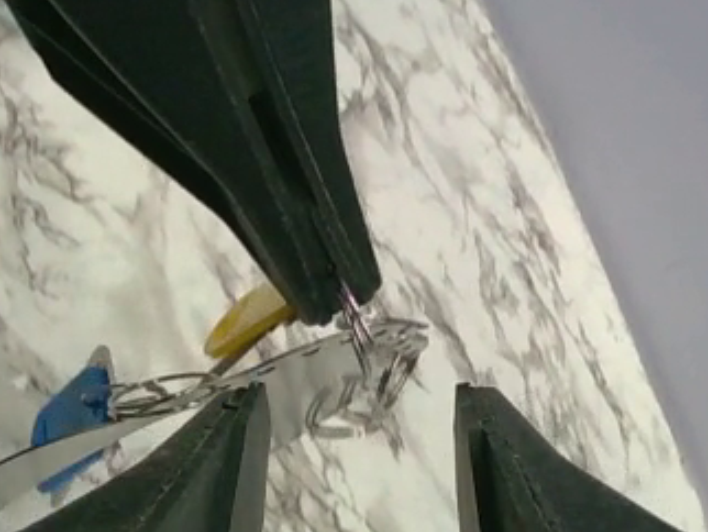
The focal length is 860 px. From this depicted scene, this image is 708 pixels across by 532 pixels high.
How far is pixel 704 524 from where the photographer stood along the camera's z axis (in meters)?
0.671

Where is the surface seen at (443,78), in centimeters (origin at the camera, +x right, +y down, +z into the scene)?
(7.4, -15.5, 71.4)

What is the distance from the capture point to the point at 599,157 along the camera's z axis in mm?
765

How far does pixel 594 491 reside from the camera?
9.3 cm

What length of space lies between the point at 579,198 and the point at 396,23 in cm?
23.0

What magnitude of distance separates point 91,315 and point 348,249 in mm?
260

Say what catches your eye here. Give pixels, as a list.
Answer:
- blue key [75,405]
- keyring [355,335]

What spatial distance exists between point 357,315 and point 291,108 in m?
0.046

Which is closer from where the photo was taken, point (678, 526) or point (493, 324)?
point (493, 324)

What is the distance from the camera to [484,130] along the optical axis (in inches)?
28.32

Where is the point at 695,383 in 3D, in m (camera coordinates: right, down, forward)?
(0.286, 0.098, 0.704)

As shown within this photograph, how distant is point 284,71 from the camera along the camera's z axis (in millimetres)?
138

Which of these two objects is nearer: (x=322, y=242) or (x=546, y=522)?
(x=546, y=522)

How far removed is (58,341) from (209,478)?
0.974ft

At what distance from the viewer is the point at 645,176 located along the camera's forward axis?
0.734 m

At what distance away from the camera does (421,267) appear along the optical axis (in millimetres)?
574

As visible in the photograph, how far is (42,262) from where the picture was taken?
0.391 meters

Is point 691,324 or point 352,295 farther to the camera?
point 691,324
